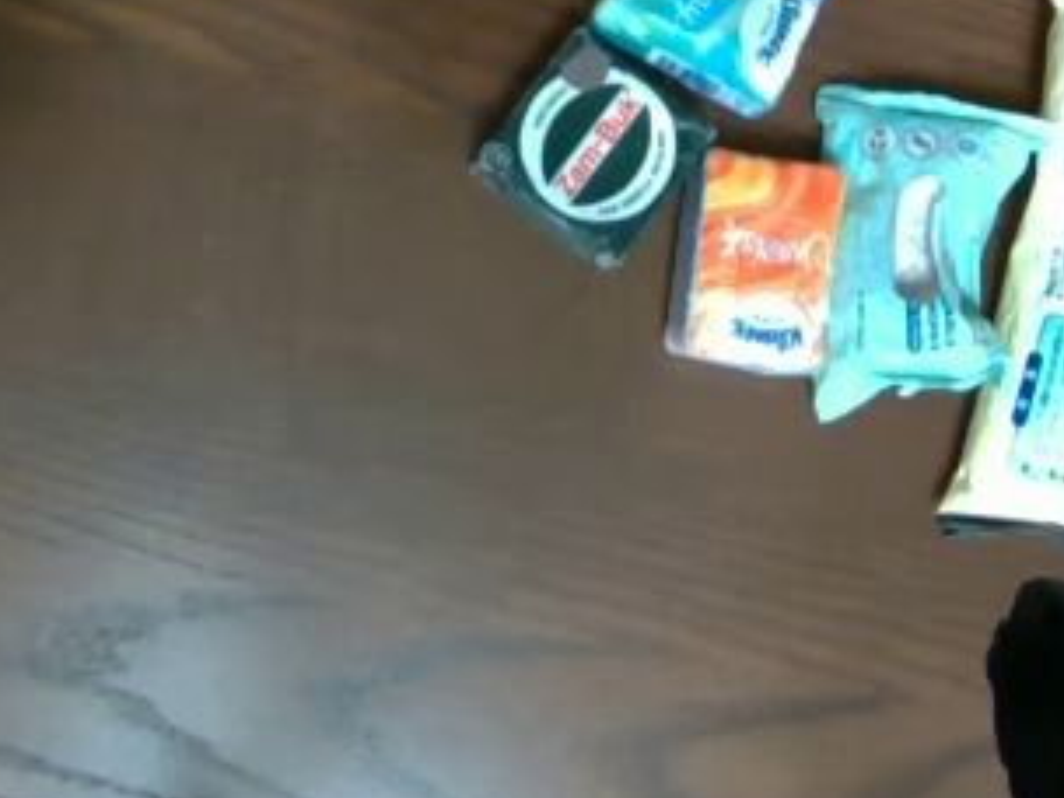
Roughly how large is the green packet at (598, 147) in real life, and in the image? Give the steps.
Physical span ≈ 6.4 cm
Opposite edges: (539, 222), (650, 82)
Apparent span = √((650 - 539)² + (222 - 82)²) = 179 px
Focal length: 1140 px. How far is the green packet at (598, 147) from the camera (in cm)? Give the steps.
Distance from the camera = focal length · physical span / apparent span = 1140 · 6.4 / 179 = 40.8 cm
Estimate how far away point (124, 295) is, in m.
0.411
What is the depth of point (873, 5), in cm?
44.2
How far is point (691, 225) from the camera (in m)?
0.406
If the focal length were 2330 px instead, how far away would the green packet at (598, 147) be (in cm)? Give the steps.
Distance from the camera = focal length · physical span / apparent span = 2330 · 6.4 / 179 = 83.3 cm
